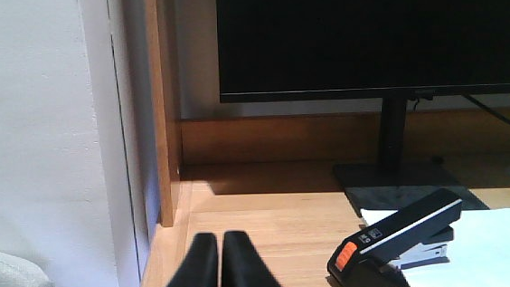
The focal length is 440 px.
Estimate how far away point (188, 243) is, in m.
0.549
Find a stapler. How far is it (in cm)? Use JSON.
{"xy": [367, 264], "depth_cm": 44.6}
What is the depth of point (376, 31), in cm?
55.2
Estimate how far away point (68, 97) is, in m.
0.523
